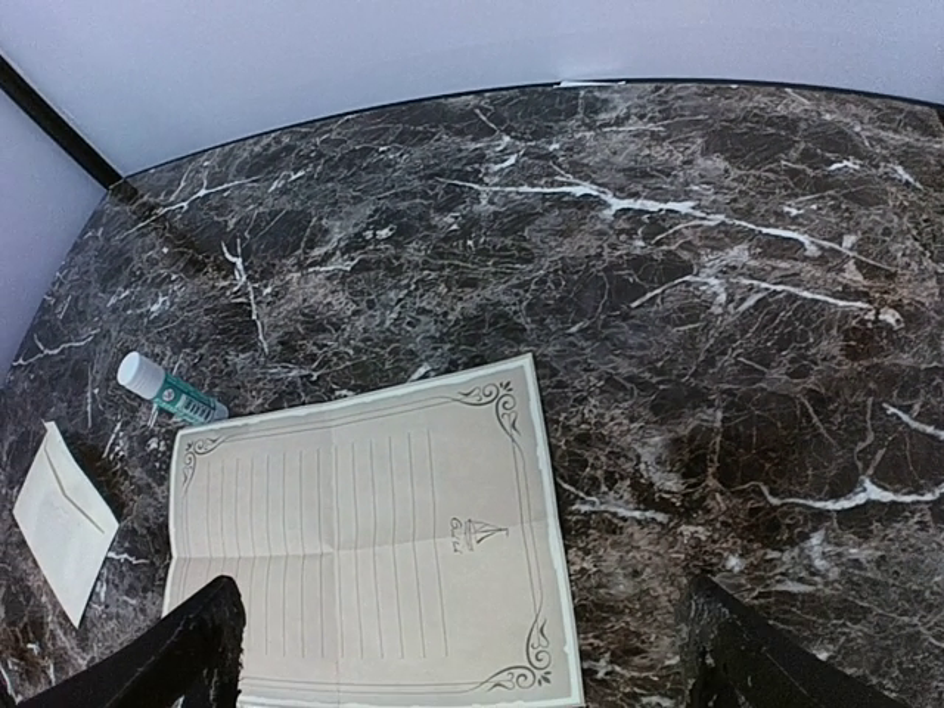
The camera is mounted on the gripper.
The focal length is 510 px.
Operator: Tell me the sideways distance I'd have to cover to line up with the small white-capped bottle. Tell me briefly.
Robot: 19.7 cm to the left, more or less.
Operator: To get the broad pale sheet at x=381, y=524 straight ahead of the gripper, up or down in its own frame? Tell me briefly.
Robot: You'd move down.
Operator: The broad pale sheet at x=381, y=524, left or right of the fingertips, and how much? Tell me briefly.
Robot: It's 4.3 cm to the left.
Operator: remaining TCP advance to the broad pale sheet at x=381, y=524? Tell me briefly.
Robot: Roughly 13.8 cm.
